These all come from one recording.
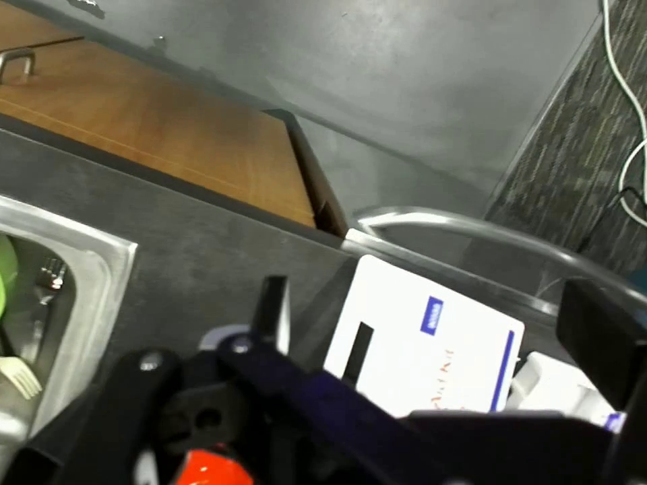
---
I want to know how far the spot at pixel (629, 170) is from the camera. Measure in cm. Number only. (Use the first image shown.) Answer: 150.8
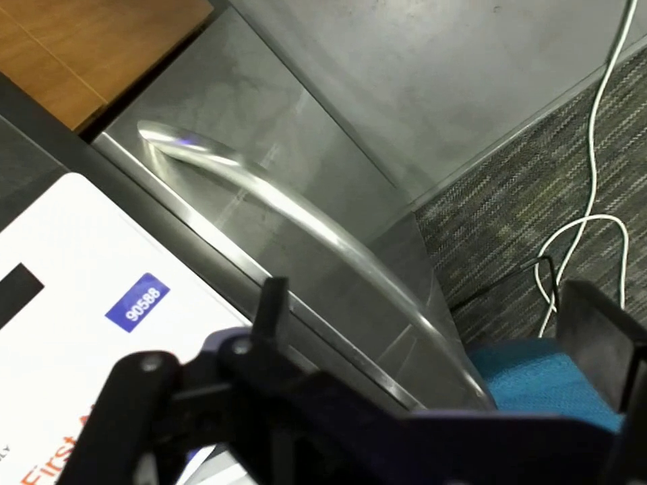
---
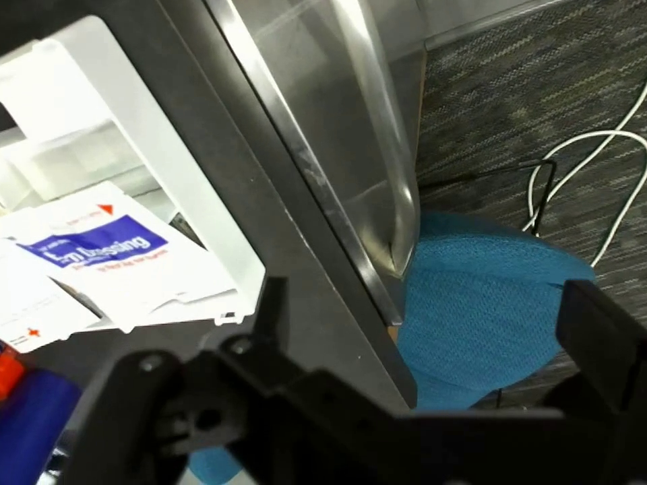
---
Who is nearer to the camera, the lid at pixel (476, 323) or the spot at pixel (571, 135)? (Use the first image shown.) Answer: lid at pixel (476, 323)
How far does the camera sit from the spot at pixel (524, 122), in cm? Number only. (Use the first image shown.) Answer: 138.6
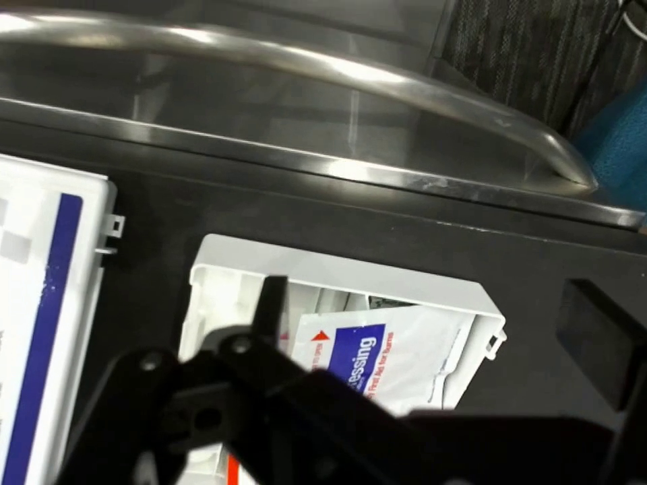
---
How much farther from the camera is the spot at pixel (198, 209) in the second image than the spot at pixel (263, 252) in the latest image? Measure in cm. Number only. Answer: 6.8
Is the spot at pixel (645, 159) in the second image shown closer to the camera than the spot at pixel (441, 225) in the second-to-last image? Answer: No.
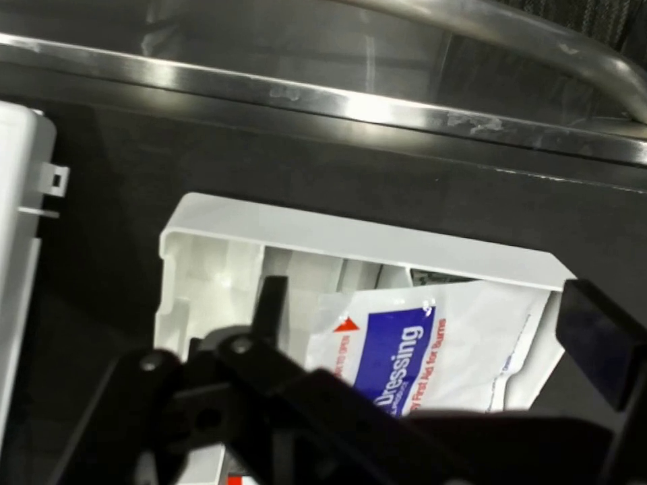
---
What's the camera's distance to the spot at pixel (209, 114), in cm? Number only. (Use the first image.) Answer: 89.5
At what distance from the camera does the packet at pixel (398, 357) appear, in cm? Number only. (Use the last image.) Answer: 22.5
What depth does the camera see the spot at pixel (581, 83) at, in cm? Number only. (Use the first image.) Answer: 137.0
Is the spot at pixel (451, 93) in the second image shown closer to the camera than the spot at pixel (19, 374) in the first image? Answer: No.
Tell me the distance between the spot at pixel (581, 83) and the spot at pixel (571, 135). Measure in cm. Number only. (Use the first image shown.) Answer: 14.4
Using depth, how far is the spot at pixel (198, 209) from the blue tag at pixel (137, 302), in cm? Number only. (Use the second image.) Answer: 9.8
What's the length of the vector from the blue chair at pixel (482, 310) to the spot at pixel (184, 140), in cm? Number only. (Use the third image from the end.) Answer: 91.5
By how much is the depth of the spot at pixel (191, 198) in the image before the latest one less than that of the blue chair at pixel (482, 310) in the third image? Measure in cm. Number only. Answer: 77.4
